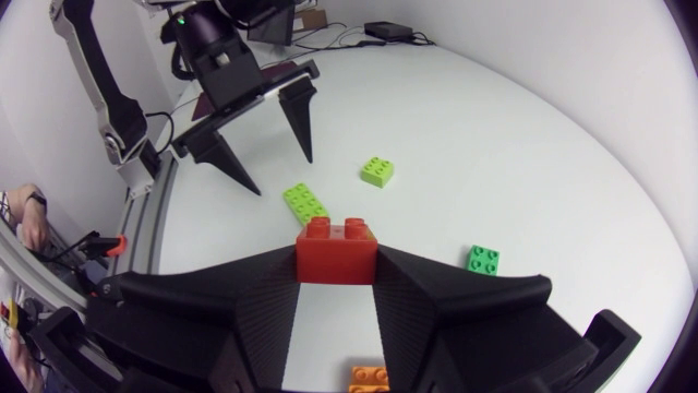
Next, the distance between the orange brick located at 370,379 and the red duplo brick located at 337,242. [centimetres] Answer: approximately 13.7 cm
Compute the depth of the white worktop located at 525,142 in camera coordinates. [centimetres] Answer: approximately 34.7 cm
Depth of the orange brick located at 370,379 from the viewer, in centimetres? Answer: approximately 14.6 cm
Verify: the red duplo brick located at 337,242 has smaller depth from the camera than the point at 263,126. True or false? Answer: true
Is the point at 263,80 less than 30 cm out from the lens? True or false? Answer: true
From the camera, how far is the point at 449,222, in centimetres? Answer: approximately 26.5 cm
